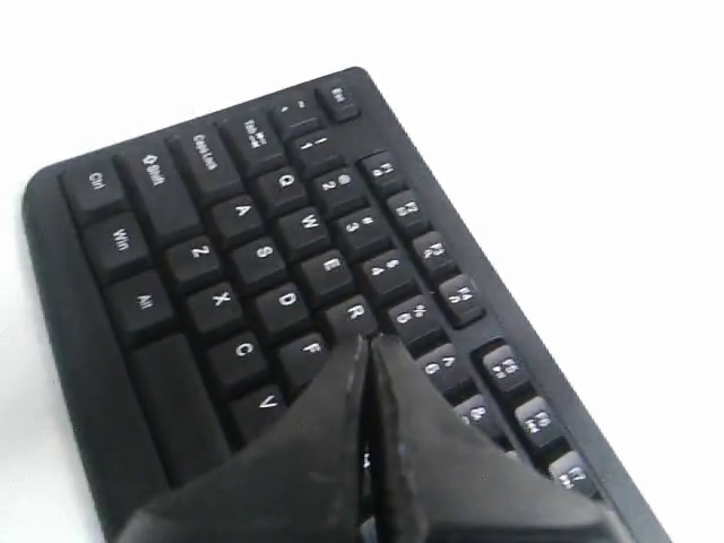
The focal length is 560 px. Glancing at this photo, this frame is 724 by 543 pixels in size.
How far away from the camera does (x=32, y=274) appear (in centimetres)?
19.6

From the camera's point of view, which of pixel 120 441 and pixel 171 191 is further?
pixel 171 191

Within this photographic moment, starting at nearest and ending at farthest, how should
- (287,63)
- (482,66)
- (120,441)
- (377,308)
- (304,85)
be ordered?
(120,441) < (377,308) < (304,85) < (287,63) < (482,66)

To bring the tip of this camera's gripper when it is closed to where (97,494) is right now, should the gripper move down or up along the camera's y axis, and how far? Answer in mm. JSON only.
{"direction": "down", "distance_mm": 37}

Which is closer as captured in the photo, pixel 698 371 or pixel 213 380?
pixel 213 380

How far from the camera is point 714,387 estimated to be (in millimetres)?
228

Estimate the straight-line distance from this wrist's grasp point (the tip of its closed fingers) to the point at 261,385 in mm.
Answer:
64

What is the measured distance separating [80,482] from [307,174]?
12.4 cm

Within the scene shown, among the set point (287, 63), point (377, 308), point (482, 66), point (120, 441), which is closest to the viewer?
point (120, 441)

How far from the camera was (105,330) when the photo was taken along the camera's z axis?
0.576 ft

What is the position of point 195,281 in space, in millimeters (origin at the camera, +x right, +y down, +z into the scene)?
(-54, 11, 183)

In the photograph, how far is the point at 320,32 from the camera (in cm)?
26.4

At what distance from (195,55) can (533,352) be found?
7.30 inches

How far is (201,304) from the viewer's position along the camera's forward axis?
0.18 m

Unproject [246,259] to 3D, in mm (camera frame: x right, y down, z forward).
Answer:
(-39, 4, 188)

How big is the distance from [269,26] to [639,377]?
0.22 metres

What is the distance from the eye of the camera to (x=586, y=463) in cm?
17.8

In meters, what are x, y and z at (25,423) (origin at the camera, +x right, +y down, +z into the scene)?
(-0.105, 0.055, 0.177)

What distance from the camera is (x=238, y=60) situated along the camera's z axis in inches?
9.76

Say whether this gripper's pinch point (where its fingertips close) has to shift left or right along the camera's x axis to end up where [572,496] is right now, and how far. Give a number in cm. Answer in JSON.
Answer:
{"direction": "right", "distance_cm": 2.1}

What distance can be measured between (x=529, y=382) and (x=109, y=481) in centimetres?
13.2

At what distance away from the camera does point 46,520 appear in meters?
0.17

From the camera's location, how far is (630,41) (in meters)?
0.30

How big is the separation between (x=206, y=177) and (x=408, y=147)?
7.8 centimetres

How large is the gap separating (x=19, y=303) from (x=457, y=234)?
0.505 feet

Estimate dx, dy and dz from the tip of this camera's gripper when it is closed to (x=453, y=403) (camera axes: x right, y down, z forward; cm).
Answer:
(2.8, 1.6, 5.9)

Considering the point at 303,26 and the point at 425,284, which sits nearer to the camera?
the point at 425,284
